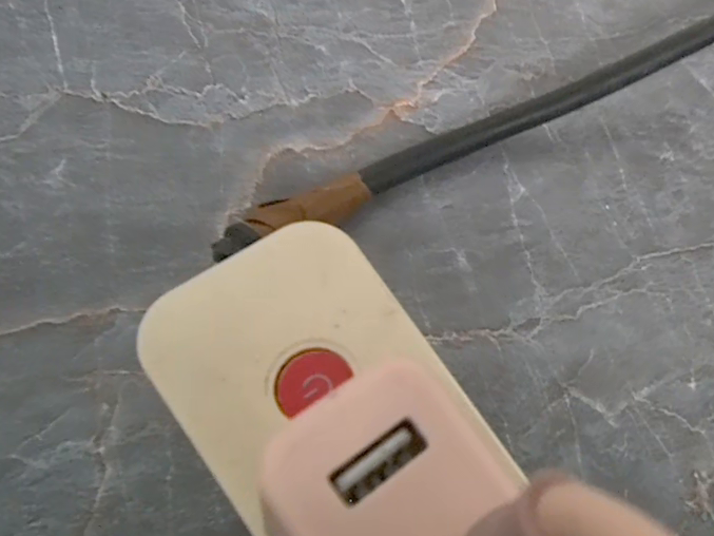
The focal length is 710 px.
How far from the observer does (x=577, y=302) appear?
7.23 inches

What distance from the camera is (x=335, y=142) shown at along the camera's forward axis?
204 millimetres

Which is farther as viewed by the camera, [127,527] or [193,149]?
[193,149]

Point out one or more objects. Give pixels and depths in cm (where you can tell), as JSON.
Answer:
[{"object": "cream plastic power strip", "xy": [271, 308], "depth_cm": 14.7}, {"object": "dark grey rubber cord", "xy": [651, 62]}]

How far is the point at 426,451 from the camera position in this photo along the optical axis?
0.310ft

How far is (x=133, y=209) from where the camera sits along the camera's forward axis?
0.20m

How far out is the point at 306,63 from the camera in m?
0.21

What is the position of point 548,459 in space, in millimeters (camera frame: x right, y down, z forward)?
(47, 44, 167)

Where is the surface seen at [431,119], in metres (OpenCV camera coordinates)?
(0.022, -0.039, 0.207)

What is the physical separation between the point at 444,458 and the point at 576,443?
0.287ft

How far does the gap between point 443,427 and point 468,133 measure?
12.2 cm

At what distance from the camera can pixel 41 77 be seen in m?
0.21

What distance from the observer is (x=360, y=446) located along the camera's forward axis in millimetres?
95

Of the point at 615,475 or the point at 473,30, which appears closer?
the point at 615,475

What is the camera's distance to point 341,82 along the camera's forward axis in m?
0.21

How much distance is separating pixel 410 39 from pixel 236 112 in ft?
0.17

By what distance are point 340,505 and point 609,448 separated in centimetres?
10.0

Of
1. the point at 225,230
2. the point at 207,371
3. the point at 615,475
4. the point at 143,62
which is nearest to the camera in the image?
the point at 207,371
